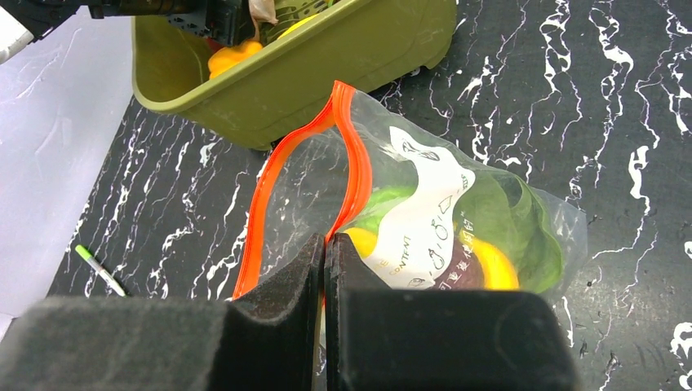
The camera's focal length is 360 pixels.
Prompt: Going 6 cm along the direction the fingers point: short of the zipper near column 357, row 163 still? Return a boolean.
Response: False

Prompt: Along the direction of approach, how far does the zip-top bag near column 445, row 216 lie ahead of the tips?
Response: Roughly 2.3 cm

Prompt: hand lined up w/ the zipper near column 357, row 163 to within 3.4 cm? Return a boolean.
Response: True

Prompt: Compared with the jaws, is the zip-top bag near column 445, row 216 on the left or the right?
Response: Right

